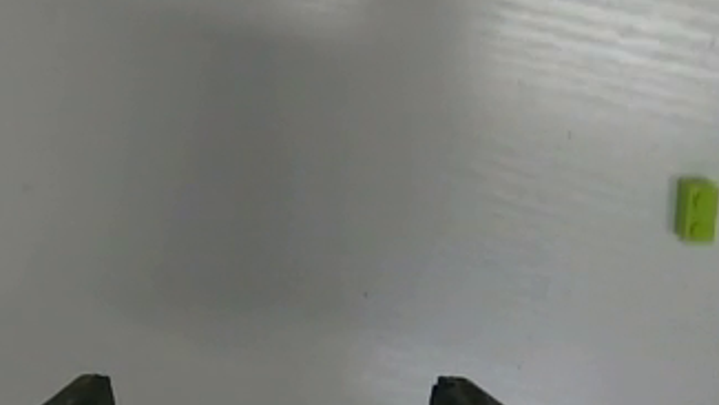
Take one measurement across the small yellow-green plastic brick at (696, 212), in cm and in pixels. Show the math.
Real size ~ 1.8 cm
Opposite edges: (696, 178), (696, 242)
Apparent size = 242 - 178 = 64 px
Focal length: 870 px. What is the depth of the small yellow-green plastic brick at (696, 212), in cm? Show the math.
Depth = focal length * real size / apparent size = 870 * 1.8 / 64 = 24.5 cm
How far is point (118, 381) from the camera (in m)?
0.282
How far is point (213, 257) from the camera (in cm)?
26.4
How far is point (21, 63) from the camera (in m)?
0.250
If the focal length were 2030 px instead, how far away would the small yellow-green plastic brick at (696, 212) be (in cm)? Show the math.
Depth = focal length * real size / apparent size = 2030 * 1.8 / 64 = 57.1 cm
